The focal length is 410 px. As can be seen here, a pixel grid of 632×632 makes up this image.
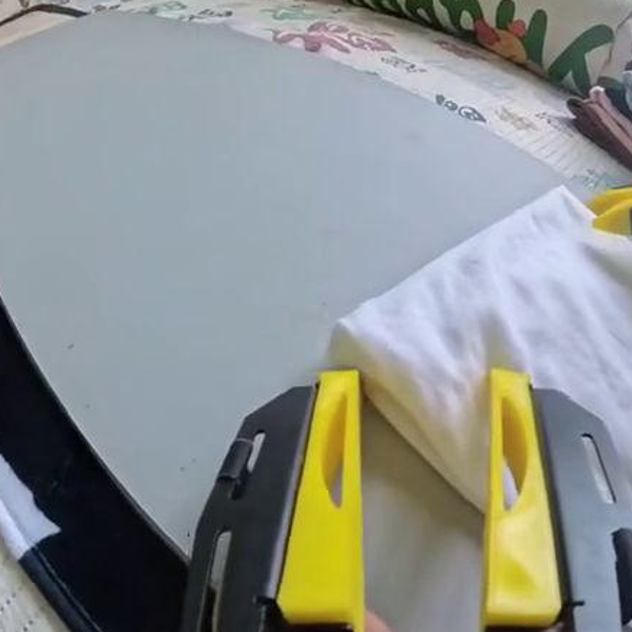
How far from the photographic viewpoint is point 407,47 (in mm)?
989

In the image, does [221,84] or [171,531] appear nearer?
[171,531]

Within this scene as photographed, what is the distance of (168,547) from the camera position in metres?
0.206

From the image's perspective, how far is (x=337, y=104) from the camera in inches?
22.98

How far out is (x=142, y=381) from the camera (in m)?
0.269

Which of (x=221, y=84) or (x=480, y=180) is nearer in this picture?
(x=480, y=180)

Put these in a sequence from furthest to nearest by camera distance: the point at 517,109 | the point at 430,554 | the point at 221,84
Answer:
the point at 517,109, the point at 221,84, the point at 430,554

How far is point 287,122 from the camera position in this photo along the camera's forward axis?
1.716 ft

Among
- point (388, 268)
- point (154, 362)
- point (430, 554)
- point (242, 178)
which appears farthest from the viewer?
point (242, 178)

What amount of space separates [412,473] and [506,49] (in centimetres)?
153.5

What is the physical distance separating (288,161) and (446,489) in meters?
0.380

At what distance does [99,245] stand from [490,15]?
1.459 m

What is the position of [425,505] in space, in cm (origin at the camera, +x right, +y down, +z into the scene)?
(6.2, 11.4, 21.9)

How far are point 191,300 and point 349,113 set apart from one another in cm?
40.0

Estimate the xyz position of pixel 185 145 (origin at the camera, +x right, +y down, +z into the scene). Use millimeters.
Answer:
(-164, -203, 469)

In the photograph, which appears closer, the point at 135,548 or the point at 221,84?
the point at 135,548

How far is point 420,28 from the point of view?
1.300 m

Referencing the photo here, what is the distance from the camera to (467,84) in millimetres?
815

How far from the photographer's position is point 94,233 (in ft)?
1.190

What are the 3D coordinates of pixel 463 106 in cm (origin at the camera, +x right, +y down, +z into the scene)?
(25.8, -41.0, 69.0)

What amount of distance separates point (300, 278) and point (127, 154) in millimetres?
298

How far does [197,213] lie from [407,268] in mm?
204

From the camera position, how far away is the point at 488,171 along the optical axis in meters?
0.499
